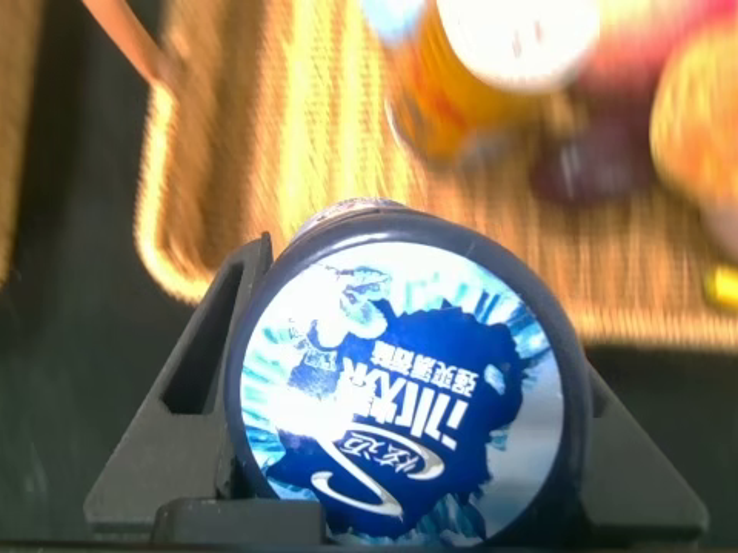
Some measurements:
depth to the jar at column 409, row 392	67 millimetres
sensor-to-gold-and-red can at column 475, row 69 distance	185 millimetres
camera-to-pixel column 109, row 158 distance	262 millimetres
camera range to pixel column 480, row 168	278 millimetres
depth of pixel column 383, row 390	67 millimetres
